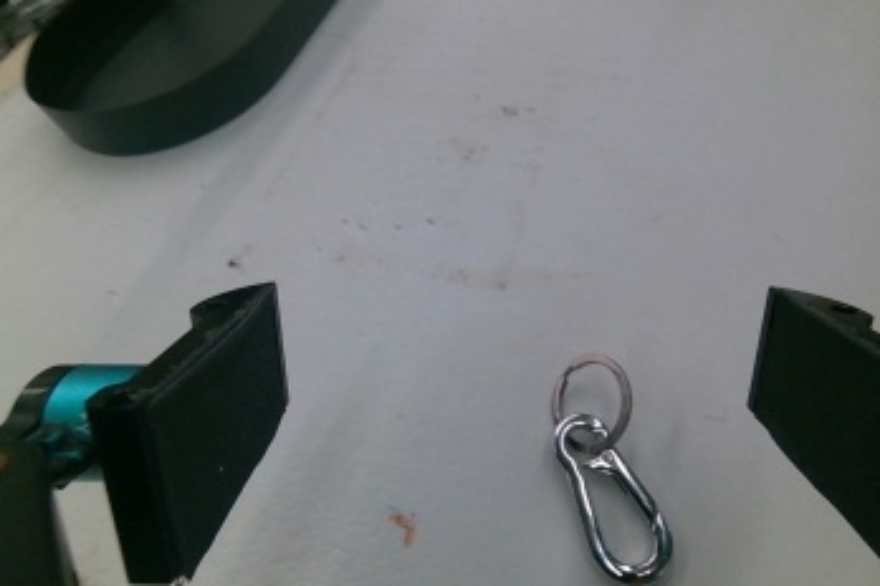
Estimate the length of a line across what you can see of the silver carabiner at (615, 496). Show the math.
True span ≈ 2.0 cm
Edge pixels: (581, 513), (642, 483)
Apparent span = √((642 − 581)² + (513 − 483)²) = 68 px
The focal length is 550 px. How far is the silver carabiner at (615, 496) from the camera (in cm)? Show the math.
Depth = focal length × true span ÷ apparent span = 550 × 2.0 ÷ 68 = 16.2 cm
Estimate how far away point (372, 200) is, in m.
0.248
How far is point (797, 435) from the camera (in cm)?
8.9
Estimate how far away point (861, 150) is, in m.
0.220
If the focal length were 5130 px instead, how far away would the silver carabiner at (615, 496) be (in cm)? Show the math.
Depth = focal length × true span ÷ apparent span = 5130 × 2.0 ÷ 68 = 150.9 cm
